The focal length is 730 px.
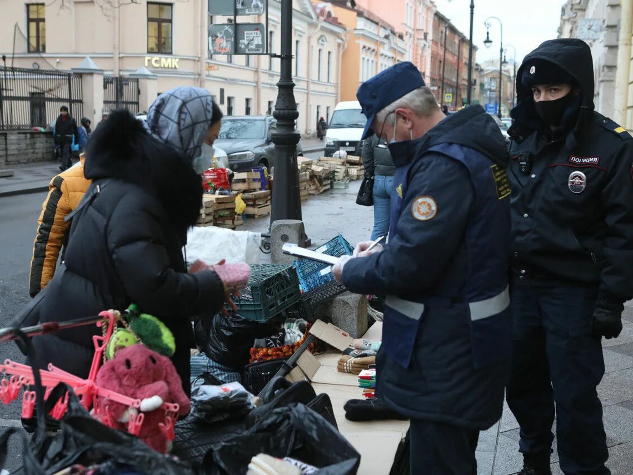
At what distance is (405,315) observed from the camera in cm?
254

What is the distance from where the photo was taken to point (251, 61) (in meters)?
39.6

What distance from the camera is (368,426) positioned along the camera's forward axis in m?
3.88

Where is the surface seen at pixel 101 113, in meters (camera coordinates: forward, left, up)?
(25.92, 7.59, 4.40)

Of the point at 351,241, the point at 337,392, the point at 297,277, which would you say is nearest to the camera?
the point at 337,392

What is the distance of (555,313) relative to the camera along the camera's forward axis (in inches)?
128

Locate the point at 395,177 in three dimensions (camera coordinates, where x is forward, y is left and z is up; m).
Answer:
(2.71, -0.29, 0.22)

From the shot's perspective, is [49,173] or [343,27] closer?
[49,173]

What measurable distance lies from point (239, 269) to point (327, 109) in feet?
170

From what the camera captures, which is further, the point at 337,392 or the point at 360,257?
the point at 337,392

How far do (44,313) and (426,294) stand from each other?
1.33 m

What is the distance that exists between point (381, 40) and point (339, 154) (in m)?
43.9

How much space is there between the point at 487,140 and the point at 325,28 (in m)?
49.6

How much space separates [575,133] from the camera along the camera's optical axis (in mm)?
3203

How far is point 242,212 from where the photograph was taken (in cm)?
1308

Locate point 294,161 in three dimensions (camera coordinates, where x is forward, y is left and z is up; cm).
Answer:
(1007, 31, 105)

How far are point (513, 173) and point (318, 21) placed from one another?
45.9 meters

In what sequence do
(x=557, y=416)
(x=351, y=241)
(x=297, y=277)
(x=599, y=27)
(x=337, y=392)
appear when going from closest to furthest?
(x=557, y=416) → (x=337, y=392) → (x=297, y=277) → (x=351, y=241) → (x=599, y=27)

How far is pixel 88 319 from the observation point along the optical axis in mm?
2404

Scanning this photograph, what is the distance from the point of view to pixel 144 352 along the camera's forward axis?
2.35 m

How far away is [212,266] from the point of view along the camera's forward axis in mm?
2810

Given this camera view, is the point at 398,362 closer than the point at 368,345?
Yes

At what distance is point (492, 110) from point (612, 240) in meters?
70.7
